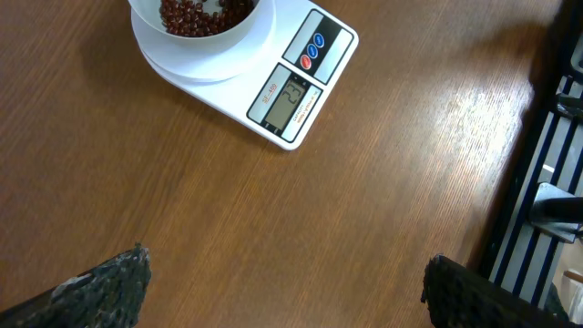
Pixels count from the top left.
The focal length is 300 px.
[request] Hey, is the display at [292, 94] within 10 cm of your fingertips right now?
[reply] Nope
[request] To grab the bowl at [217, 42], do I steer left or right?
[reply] Easy: left.
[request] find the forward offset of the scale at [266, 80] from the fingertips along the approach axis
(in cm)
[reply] It's 23.9 cm.
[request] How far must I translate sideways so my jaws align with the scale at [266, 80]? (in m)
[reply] 0.026 m to the left.
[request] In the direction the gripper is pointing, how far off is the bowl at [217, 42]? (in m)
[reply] The bowl at [217, 42]: 0.203 m.
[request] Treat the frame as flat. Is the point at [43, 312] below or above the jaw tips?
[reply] In the frame, the point at [43, 312] is below the jaw tips.
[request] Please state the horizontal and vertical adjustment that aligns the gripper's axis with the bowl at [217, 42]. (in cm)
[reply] Move 6.4 cm to the left and 5.5 cm up.
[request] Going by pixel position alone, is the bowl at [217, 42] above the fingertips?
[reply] Yep.
